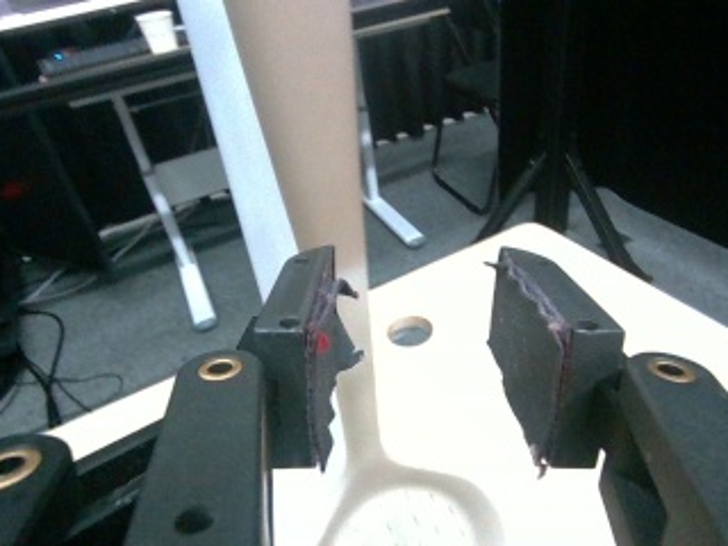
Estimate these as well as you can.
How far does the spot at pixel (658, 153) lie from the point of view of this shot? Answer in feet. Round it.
5

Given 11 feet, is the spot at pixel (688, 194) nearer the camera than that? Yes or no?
yes

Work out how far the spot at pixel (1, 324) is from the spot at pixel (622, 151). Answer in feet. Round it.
6

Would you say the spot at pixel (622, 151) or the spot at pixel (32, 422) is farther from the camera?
spot at pixel (622, 151)

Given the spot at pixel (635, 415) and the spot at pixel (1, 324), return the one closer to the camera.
spot at pixel (635, 415)

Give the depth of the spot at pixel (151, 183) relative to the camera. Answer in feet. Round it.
5

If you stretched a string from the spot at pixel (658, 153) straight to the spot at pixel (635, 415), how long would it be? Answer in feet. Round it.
5

